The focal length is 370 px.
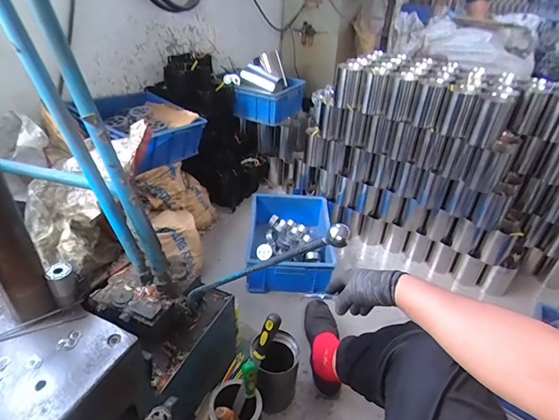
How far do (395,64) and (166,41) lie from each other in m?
0.93

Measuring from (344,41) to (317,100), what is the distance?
3.011 feet

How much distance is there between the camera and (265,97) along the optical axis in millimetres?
1566

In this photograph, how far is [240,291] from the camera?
1.18m

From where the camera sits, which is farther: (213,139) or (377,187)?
(213,139)

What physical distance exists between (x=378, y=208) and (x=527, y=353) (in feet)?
3.21

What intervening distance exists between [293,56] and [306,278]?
5.694 feet

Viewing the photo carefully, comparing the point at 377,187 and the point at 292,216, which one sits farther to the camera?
the point at 292,216

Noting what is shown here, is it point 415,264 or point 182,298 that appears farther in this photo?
point 415,264

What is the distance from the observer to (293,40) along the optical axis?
2.40 m

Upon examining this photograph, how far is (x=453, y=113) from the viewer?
107.4 cm

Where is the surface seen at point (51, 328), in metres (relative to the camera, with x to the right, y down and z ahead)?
(-0.355, 0.185, 0.571)

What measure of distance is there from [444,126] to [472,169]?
7.08 inches

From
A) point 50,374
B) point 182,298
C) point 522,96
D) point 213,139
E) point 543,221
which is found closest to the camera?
point 50,374

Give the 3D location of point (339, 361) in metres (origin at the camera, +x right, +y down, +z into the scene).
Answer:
(0.135, 0.338, 0.820)

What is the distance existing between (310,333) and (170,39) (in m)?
1.31

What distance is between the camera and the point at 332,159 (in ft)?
4.61

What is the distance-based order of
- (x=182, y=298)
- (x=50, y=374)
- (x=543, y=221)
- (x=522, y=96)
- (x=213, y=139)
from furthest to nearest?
(x=213, y=139) → (x=543, y=221) → (x=522, y=96) → (x=182, y=298) → (x=50, y=374)

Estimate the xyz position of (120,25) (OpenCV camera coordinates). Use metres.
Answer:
(-0.566, -0.659, 1.307)

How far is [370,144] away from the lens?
127.5 cm

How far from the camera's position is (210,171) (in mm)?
1545

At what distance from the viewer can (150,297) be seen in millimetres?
736

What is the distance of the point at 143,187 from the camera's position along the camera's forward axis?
1184 millimetres
